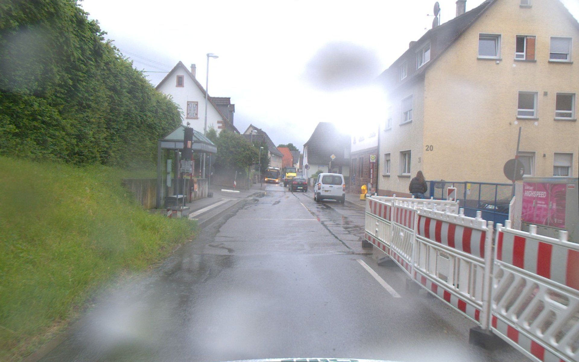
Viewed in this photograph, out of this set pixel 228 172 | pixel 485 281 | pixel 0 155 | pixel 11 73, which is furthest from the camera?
pixel 228 172

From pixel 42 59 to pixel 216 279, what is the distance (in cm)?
750

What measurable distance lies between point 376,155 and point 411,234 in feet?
90.4

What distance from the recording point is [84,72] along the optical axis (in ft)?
46.5

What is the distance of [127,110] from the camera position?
63.3 ft

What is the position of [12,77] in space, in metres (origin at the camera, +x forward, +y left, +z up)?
(10.56, 6.11, 2.08)

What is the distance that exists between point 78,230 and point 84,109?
28.3 ft

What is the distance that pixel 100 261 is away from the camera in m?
6.82

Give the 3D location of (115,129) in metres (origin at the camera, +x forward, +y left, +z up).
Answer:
(18.62, 6.83, 1.76)

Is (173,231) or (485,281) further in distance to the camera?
(173,231)

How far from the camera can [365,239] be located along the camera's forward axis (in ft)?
35.8

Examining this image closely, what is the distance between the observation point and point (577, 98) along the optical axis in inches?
969

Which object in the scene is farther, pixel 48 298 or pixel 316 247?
pixel 316 247

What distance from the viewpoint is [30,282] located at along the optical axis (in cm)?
501

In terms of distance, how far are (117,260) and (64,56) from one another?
7.60 m

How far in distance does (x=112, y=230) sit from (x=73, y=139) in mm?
7832

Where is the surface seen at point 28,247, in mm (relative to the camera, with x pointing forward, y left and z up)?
(5885, 3211, -798)

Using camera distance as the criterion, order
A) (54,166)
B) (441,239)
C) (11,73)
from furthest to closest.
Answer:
(54,166) > (11,73) > (441,239)

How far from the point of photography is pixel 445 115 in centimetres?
2437

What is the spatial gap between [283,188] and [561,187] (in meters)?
30.1

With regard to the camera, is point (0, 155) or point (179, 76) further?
point (179, 76)

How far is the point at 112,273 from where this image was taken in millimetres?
6616

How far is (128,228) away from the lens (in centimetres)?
924
